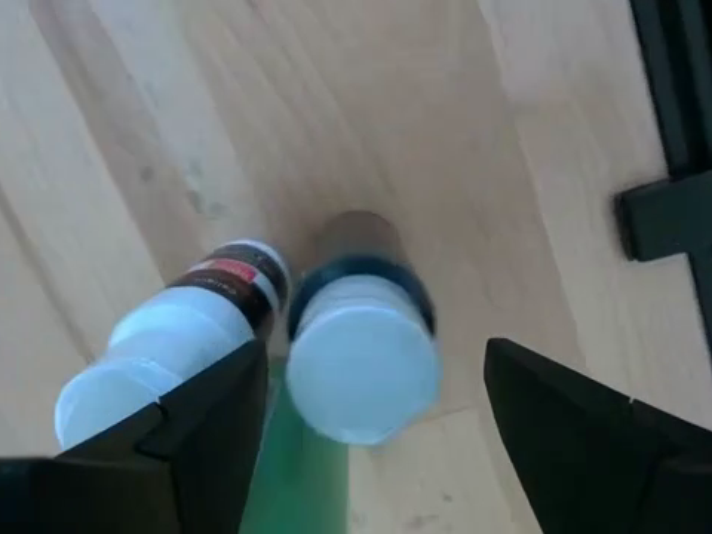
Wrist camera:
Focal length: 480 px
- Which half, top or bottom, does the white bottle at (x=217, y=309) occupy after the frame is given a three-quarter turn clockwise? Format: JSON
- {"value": "bottom"}
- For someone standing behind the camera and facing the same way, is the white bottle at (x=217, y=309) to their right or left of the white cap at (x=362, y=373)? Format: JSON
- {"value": "left"}
